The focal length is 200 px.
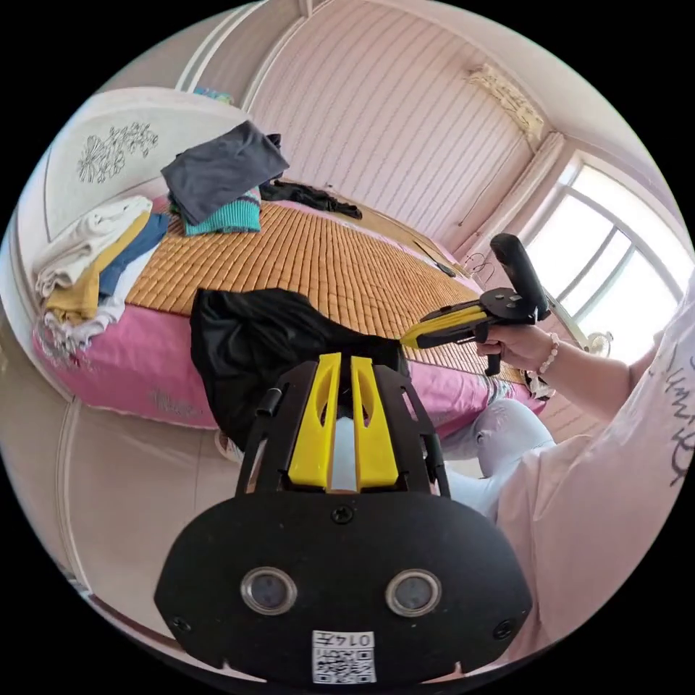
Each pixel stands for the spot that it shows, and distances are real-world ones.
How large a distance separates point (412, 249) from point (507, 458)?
4.561 feet

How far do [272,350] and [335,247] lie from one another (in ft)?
1.942

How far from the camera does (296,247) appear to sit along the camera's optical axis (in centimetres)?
61.4

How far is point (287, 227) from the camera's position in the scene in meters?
0.701

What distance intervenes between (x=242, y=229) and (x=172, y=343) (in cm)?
46.5

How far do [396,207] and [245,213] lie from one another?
1984 mm

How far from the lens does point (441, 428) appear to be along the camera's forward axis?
622mm

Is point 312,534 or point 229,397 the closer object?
point 312,534

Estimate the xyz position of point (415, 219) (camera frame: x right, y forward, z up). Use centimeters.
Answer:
(76.8, 199.1, 156.1)

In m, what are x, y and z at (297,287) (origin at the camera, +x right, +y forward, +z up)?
(-0.128, 0.480, 0.167)

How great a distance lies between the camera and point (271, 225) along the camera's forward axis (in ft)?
2.195

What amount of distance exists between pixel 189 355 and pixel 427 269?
48.74 inches

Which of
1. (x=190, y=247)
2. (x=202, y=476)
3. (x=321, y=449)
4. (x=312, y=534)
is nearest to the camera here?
(x=312, y=534)

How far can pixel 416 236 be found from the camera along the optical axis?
178.9 centimetres

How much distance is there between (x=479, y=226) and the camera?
201.7cm

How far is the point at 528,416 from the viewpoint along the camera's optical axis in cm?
45.7

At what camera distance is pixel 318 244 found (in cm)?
69.9

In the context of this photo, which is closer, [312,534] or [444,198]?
[312,534]

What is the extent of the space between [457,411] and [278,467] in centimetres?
60.7

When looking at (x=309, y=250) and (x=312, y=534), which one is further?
(x=309, y=250)

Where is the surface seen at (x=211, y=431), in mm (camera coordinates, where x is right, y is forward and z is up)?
(-522, 641, -291)

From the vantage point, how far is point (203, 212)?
0.412 metres

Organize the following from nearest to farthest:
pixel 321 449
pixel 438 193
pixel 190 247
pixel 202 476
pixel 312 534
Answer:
1. pixel 312 534
2. pixel 321 449
3. pixel 190 247
4. pixel 202 476
5. pixel 438 193
